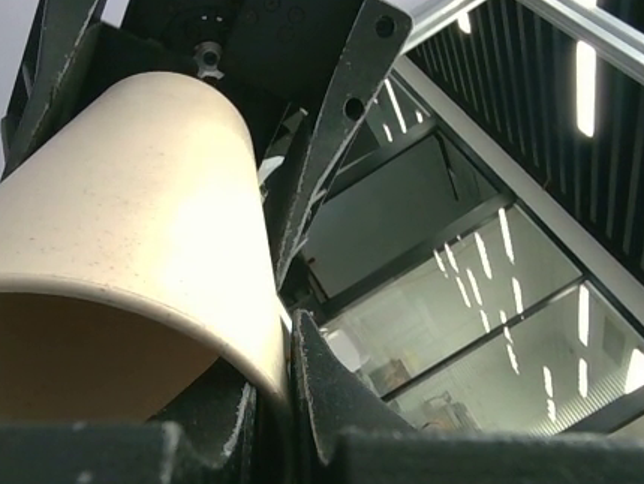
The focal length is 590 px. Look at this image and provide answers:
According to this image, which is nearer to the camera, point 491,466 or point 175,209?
point 491,466

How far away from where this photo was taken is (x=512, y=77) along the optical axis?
13.207 ft

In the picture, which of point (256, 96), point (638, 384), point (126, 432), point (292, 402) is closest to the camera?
point (126, 432)

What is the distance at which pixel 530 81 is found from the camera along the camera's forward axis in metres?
3.85

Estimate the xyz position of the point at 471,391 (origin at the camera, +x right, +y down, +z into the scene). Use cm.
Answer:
(111.4, 112.5, 447.5)

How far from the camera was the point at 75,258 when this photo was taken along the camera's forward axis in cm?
8.6

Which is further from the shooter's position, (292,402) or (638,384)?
(638,384)

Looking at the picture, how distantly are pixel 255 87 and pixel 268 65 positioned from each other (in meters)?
0.01

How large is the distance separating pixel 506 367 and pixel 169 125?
4626 mm

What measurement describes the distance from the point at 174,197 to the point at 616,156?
153.94 inches

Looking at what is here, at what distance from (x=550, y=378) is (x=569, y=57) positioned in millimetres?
2238

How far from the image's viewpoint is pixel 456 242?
4818 mm

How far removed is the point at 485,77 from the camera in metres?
4.36

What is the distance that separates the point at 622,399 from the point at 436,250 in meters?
1.66

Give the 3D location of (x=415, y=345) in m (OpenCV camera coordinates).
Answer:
(0.737, 0.819, 4.716)

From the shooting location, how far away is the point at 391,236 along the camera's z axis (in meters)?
4.95

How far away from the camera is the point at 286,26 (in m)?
0.22

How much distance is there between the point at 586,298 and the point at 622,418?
2.907 feet

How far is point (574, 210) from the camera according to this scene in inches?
174.61

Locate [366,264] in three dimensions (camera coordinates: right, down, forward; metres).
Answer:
(0.363, 0.187, 4.958)

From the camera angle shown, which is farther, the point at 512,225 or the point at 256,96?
the point at 512,225

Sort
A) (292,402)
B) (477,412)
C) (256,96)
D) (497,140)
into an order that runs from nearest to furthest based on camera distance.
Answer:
(292,402)
(256,96)
(477,412)
(497,140)

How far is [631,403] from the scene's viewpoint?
3.92 meters
